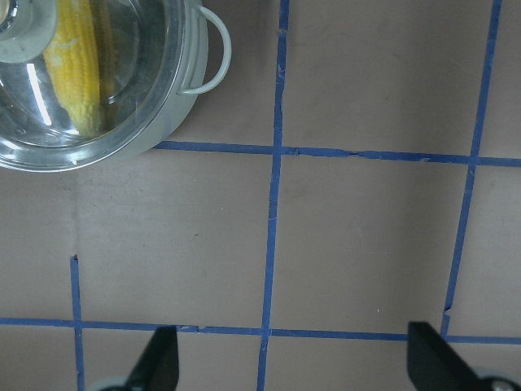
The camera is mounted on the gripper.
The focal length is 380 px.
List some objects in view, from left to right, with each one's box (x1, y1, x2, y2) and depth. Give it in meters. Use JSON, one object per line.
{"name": "pot with glass lid", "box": [0, 0, 231, 172], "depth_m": 0.350}
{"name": "yellow corn cob", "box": [43, 0, 101, 138], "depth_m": 0.338}

